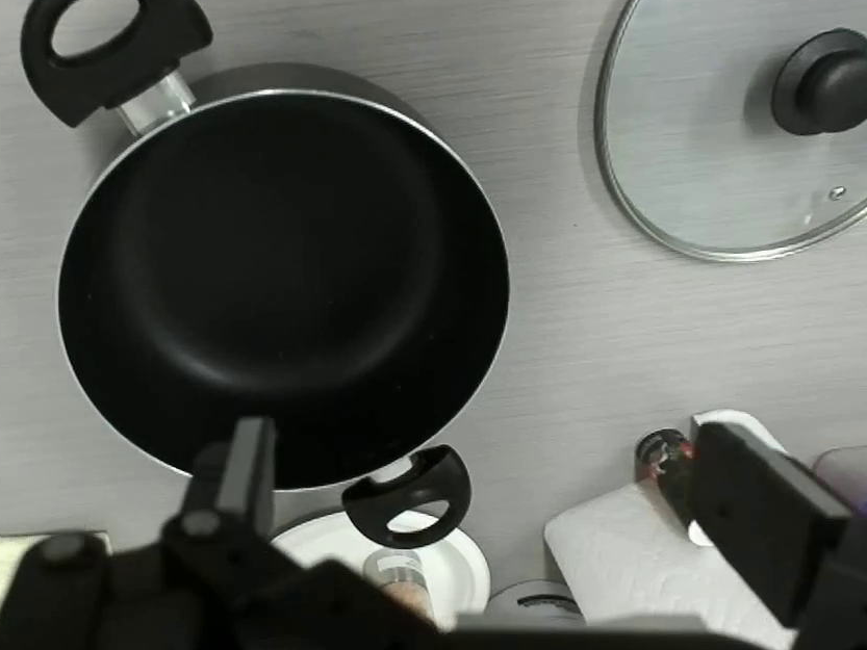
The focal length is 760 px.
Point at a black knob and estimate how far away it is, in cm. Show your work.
Position in the image: (831, 87)
Edges: (796, 51), (860, 124)
Span in pixels = sqrt((860 - 796)^2 + (124 - 51)^2) = 97 px
Real span: about 5.6 cm
Distance = focal length * real span / span in pixels = 760 * 5.6 / 97 = 43.9 cm
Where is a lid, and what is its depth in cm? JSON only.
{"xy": [789, 96], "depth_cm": 45.1}
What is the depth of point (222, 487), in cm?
12.7
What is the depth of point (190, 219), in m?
0.477
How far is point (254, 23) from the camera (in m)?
0.428
